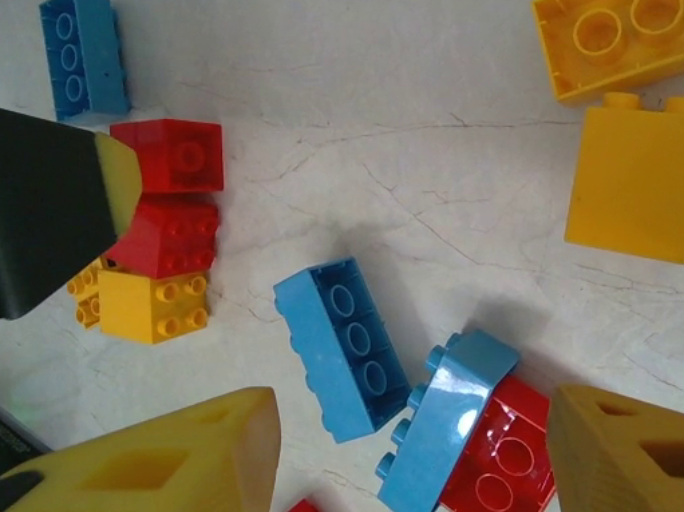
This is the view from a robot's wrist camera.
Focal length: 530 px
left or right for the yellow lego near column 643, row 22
right
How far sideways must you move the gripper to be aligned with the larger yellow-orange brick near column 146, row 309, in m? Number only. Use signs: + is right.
-0.118
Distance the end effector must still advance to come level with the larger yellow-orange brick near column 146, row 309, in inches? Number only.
4.9
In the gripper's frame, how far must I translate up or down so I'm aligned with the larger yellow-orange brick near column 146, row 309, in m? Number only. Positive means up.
-0.069
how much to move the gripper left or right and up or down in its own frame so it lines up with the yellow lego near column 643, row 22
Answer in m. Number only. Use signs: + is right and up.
0.066, 0.057
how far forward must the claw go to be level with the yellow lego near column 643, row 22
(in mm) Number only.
90
